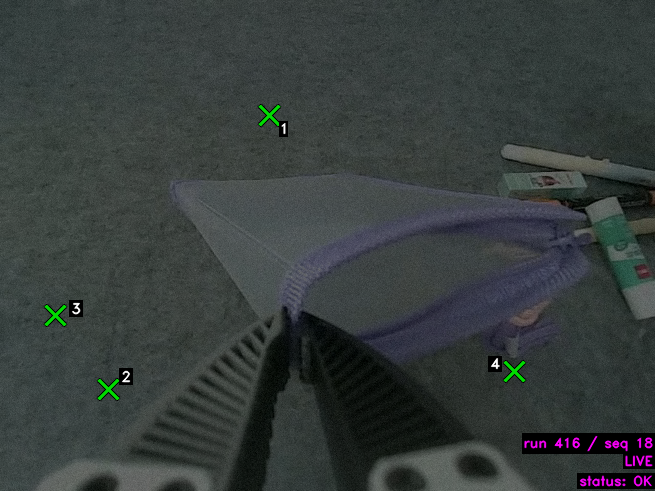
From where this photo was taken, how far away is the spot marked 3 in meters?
Approx. 0.283 metres

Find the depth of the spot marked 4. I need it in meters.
Approx. 0.282 metres

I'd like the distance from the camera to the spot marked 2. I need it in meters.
Approx. 0.264 metres

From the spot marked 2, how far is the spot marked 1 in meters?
Approx. 0.233 metres

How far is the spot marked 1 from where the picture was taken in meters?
Approx. 0.377 metres

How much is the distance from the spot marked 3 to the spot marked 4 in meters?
Approx. 0.282 metres

